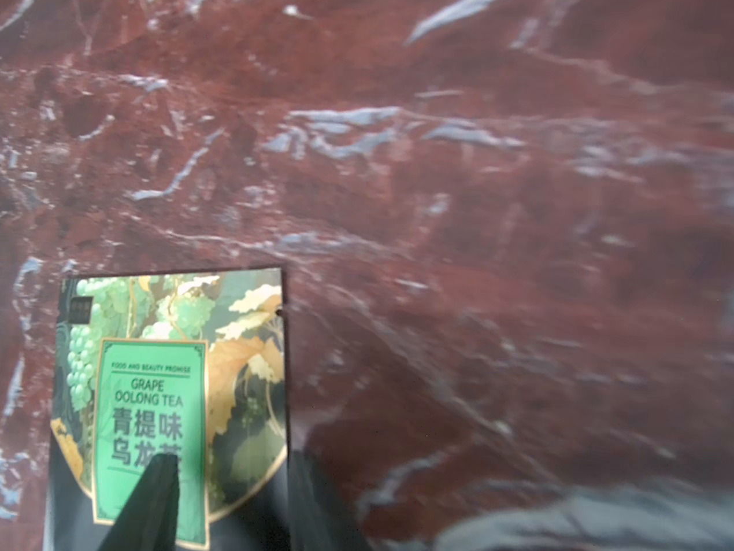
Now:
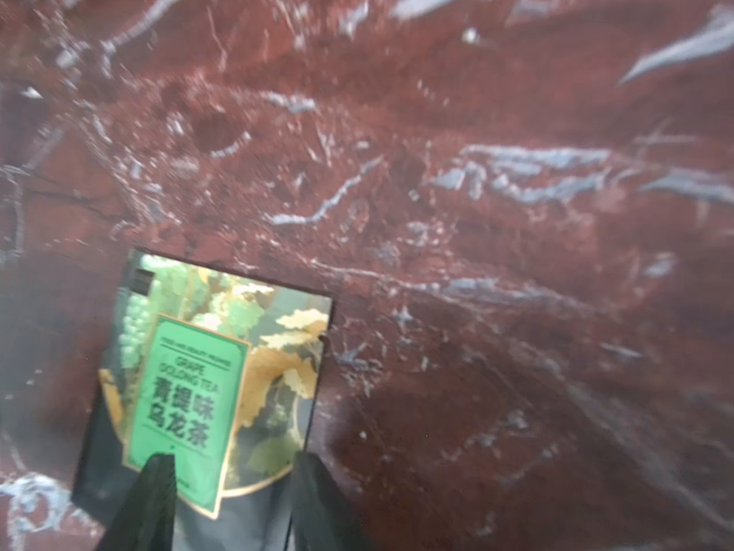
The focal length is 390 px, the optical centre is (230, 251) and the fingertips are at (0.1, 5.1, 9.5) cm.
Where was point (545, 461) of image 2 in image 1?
[358, 392]
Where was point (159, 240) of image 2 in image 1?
[36, 227]
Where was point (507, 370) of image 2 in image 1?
[327, 314]
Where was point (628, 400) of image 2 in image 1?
[418, 327]
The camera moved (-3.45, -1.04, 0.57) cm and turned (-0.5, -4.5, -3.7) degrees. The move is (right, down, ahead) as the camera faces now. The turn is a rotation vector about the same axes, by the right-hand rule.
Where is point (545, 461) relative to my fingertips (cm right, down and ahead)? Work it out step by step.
Match in image 1: (358, 392)
Lens distortion: small
With the camera's turn undone = (358, 392) rotated by (0.5, 4.5, 3.7) degrees = (383, 401)
Disparity in x = 383 - 545 = -162 px
Pixels from centre = 383 - 230 = 153 px
Depth = (focal length · move right - pixels from centre · move ahead) / disparity = (390 · (-3.45) - 153 · 0.57) / (-162) = (-1345.5 - 87.21) / (-162) = -1432.71 / (-162) = 8.8 cm
Right of the camera ≈ 7.1 cm
Down from the camera ≈ 4.5 cm
Offset = (right, down, depth) - fingertips = (7.1, 4.5, 8.8) - (0.1, 5.1, 9.5) = (7.0, -0.6, -0.7) cm
Would closing now pinch that exact spot? no
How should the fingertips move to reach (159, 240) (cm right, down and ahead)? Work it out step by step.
Match in image 1: (36, 227)
Lens distortion: small
With the camera's turn undone = (36, 227) rotated by (0.5, 4.5, 3.7) degrees = (75, 213)
Disparity in x = 75 - 159 = -84 px
Pixels from centre = 75 - 230 = -155 px
Depth = (focal length · move right - pixels from centre · move ahead) / disparity = (390 · (-3.45) - (-155) · 0.57) / (-84) = (-1345.5 - (-88.35)) / (-84) = -1257.15 / (-84) = 15.0 cm
Right of the camera = (x - centre x) · depth / focal length = (159 - 230) · 15.0 / 390 = -2.7 cm
Down from the camera = (y - centre y) · depth / focal length = (240 - 251) · 15.0 / 390 = -0.4 cm
Offset = (right, down, depth) - fingertips = (-2.7, -0.4, 15.0) - (0.1, 5.1, 9.5) = (-2.8, -5.5, 5.5) cm
Would closing now pinch that exact spot? no
